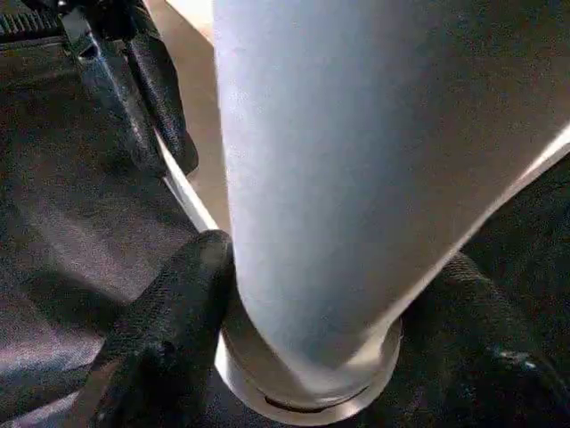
pixel (61, 67) rearward offset from pixel (104, 319):
0.094 m
camera depth of pixel (29, 78):
0.235 m
est. distance pixel (61, 67) to pixel (104, 319):
0.194 m
